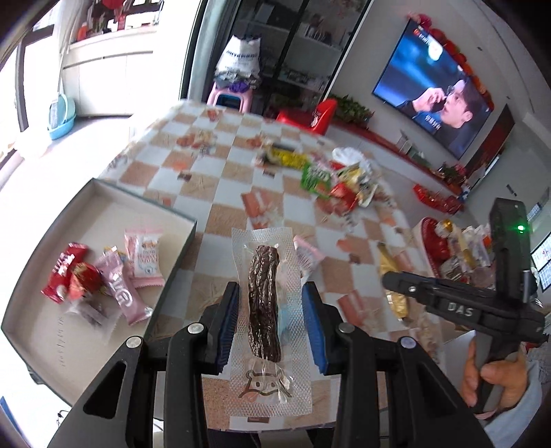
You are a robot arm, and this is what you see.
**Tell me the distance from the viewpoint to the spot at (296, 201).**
That's 41.4 cm.

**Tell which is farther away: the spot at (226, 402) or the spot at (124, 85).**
The spot at (124, 85) is the more distant one.

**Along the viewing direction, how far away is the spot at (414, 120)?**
Maybe 170.1 cm.

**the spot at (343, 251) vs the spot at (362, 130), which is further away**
The more distant is the spot at (362, 130).

